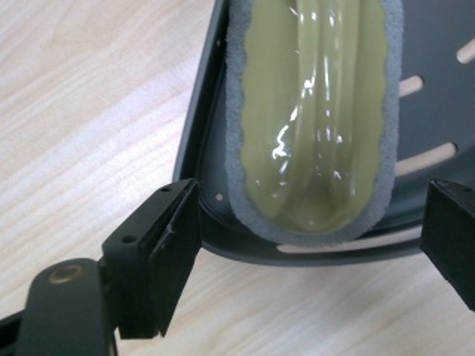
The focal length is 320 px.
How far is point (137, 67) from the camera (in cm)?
16.7
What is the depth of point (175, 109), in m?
0.17
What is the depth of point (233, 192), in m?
0.15
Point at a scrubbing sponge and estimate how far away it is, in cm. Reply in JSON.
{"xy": [315, 48], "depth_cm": 12.8}
